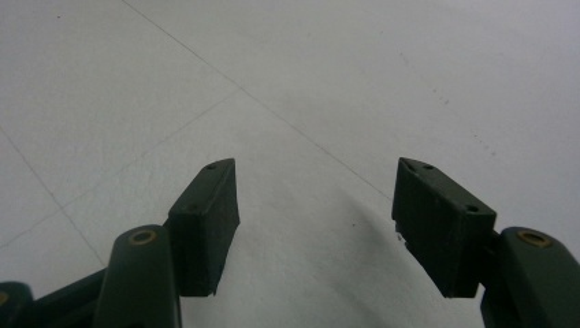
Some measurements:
camera to pixel (149, 101) distance pls
Measure in centimeters.
=> 14.5
In terms of distance to the camera, which is greater: pixel (86, 289) or pixel (73, 171)?
=> pixel (73, 171)
Pixel (74, 202) is how far from the camera? Measure in centimeters.
=> 11.5
How far is pixel (312, 234) from me, looking through this camera? Measure in centimeters.
=> 11.5
Could you figure out which of pixel (365, 306) and pixel (411, 60) is farther away?
=> pixel (411, 60)
Can you estimate how far pixel (86, 289) is from pixel (73, 171)? Measure in centimeters.
=> 8.1
